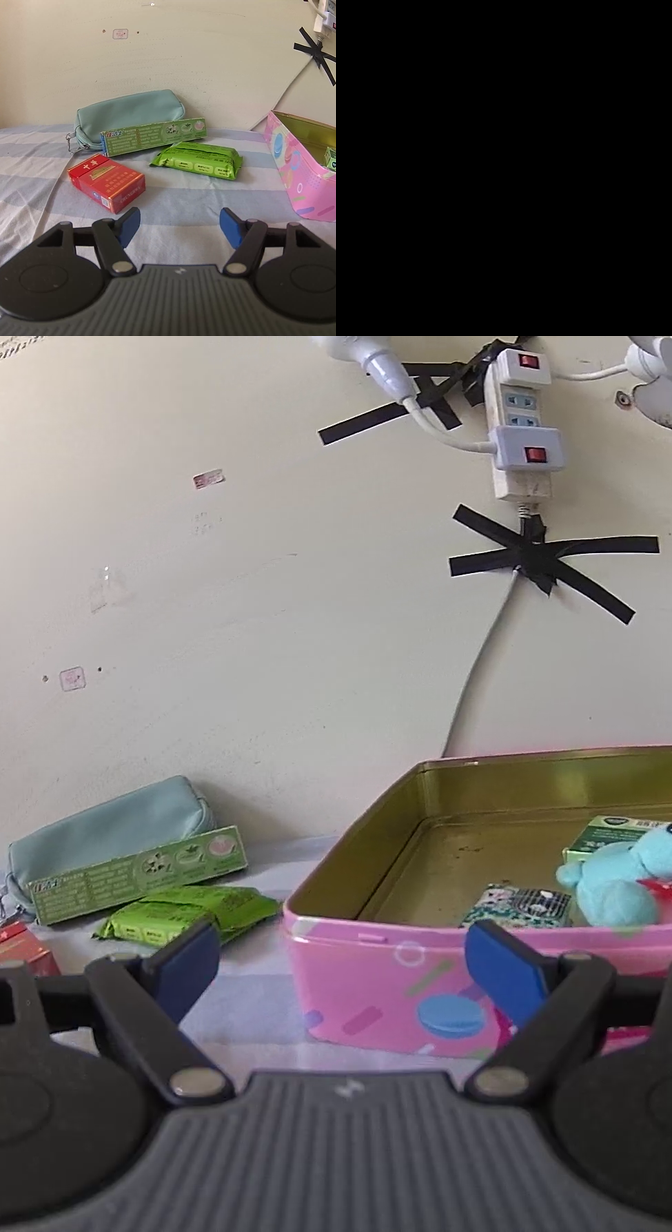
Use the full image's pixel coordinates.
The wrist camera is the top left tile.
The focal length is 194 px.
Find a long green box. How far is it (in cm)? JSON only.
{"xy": [153, 136], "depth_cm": 31.3}
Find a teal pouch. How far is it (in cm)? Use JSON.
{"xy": [130, 114], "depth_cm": 35.2}
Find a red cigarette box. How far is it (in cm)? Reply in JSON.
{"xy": [106, 182], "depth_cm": 20.5}
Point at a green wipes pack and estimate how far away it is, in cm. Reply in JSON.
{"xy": [197, 161], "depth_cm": 25.7}
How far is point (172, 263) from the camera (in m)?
0.153
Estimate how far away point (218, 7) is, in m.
0.307
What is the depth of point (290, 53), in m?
0.362
